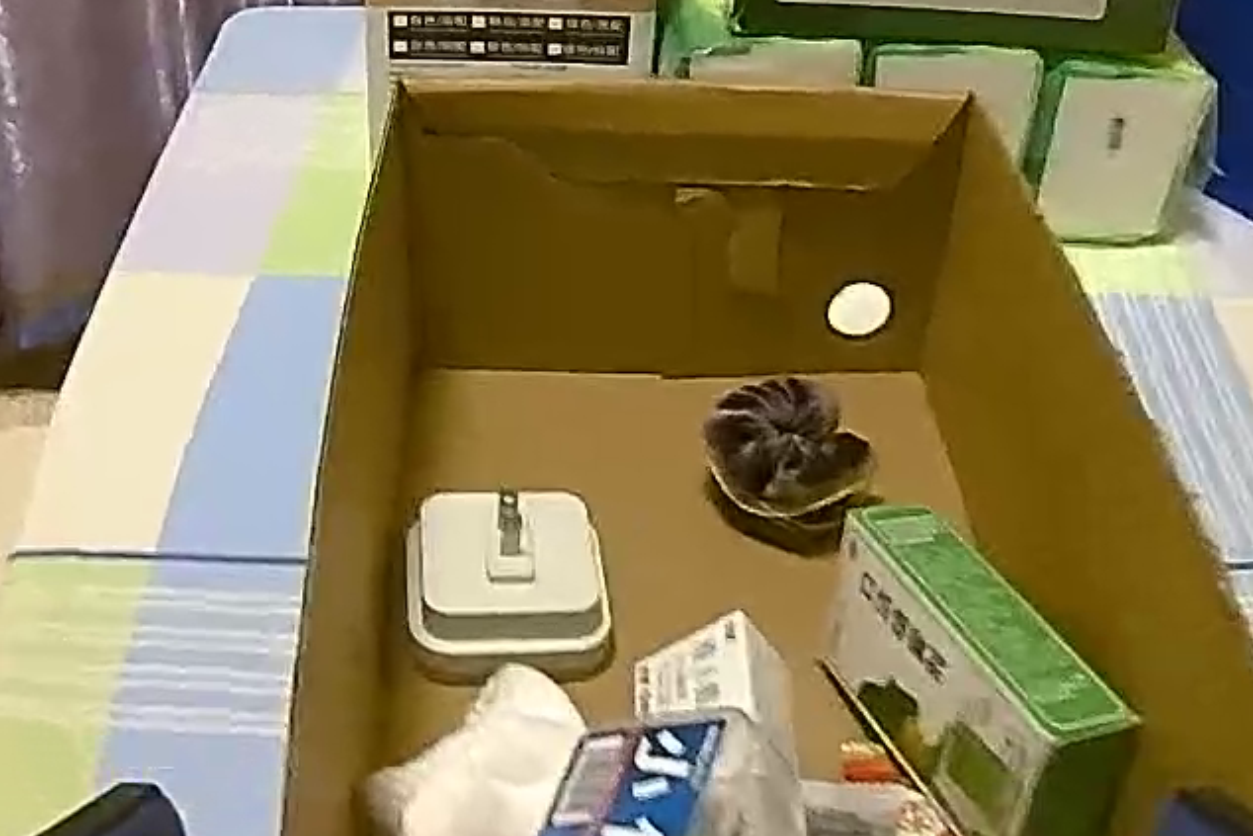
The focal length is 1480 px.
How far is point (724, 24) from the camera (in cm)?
63.3
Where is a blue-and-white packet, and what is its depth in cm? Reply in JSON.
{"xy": [645, 809], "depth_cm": 34.8}
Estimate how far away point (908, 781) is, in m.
0.431
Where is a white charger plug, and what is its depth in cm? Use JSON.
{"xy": [510, 582], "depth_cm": 45.8}
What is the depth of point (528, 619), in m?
0.453
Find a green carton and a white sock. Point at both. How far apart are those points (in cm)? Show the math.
Green carton: at (981, 680), depth ≈ 38.9 cm
White sock: at (477, 789), depth ≈ 36.9 cm
Difference in the image plane ≈ 13.6 cm
Depth difference = 38.9 - 36.9 = 2.0 cm
Total distance = sqrt(difference in the image plane^2 + depth difference^2) = sqrt(13.6^2 + 2.0^2) = 13.7 cm
